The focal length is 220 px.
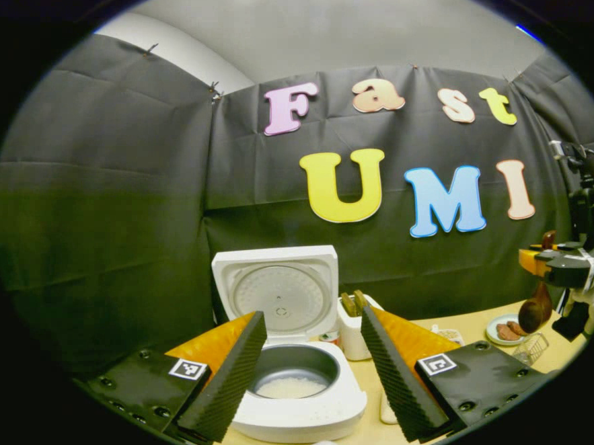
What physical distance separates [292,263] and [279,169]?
2.140 ft

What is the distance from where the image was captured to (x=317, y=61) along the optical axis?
1.85 metres

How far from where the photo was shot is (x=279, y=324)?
477mm

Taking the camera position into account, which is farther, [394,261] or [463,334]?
[394,261]

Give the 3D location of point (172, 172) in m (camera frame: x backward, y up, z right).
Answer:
(-0.869, 0.263, -0.591)

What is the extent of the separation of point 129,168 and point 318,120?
2.927 ft

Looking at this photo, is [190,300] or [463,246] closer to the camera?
[463,246]

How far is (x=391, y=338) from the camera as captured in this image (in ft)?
0.31

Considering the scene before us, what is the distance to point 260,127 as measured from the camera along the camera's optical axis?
1.01 meters

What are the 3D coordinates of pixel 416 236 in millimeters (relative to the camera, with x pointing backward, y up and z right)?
(-781, -70, 485)

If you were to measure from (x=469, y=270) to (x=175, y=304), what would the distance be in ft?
4.26

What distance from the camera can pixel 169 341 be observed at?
0.69m

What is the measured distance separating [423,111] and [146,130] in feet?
4.25

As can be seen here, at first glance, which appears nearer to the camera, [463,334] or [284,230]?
[463,334]

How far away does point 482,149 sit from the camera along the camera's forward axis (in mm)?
662

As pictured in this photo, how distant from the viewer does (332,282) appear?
437 mm

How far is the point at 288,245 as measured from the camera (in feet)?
3.05
